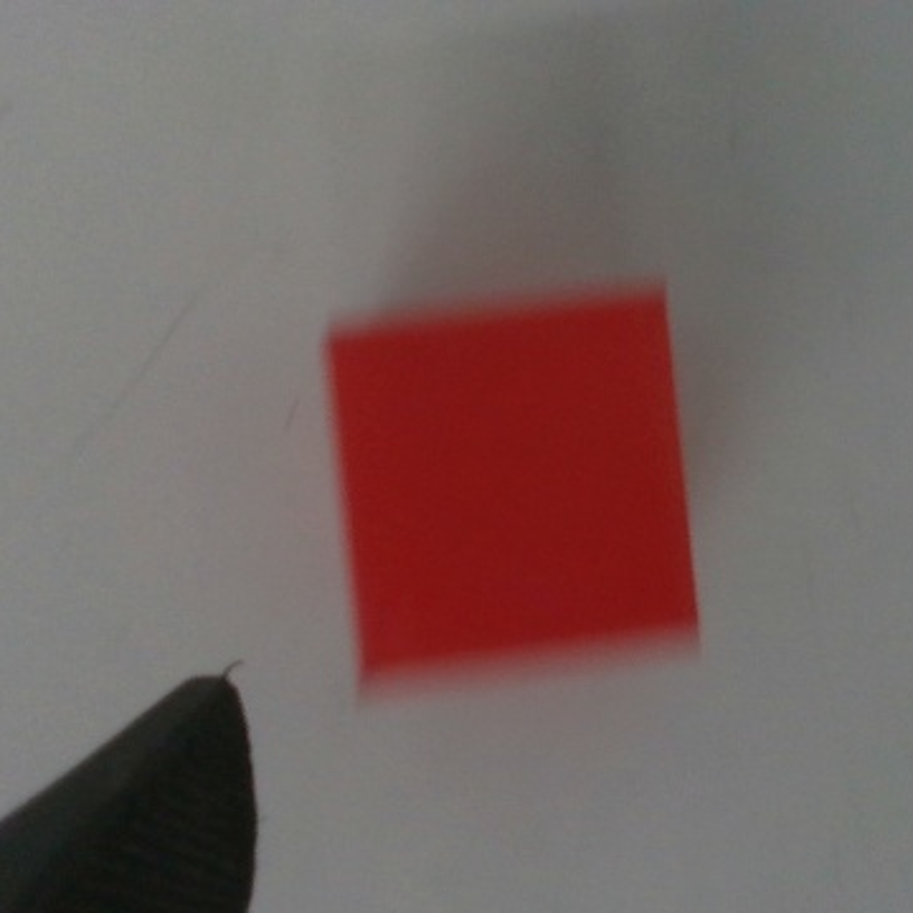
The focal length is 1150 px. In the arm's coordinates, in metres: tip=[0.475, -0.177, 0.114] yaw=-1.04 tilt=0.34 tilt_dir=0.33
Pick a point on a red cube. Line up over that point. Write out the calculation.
Red cube: at (508, 483)
Where the gripper would land: (579, 646)
Offset right in the image ≈ -0.008 m
Offset up in the image ≈ 0.023 m
Image right, in the arm's axes = (cos(yaw), sin(yaw)) = (cos(-1.04), sin(-1.04)) = (0.506, -0.862)
Image up, in the arm's axes = (-sin(yaw), cos(yaw)) = (0.862, 0.506)
Move = offset right × image right + offset up × image up = -0.008 × (0.506, -0.862) + 0.023 × (0.862, 0.506) = (0.016, 0.019) m
Target = tip + move = (0.475, -0.177) + (0.016, 0.019) = (0.491, -0.158) m
Distance to move = √(0.016² + 0.019²) = 0.025 m
Lined up before the move (within 0.02 m)? 0.025 ≥ 0.02, so no
